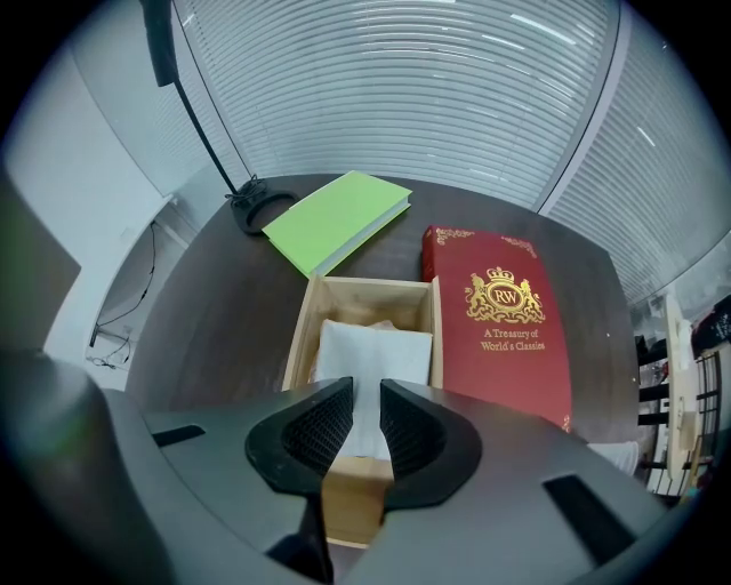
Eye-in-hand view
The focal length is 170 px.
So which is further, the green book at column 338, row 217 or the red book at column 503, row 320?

I'd go with the green book.

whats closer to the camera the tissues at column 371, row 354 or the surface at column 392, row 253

The nearer one is the tissues at column 371, row 354.

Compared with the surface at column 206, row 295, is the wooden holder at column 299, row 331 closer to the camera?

yes

